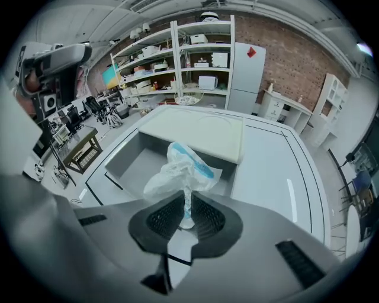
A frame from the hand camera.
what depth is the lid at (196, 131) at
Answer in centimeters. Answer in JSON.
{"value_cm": 18.6}
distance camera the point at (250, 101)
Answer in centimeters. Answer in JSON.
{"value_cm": 142.2}
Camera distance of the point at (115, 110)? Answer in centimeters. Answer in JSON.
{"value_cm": 220.5}
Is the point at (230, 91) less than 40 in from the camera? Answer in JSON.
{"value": false}
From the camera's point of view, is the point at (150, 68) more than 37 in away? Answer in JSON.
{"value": true}
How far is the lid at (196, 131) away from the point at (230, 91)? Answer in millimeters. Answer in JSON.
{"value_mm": 1830}
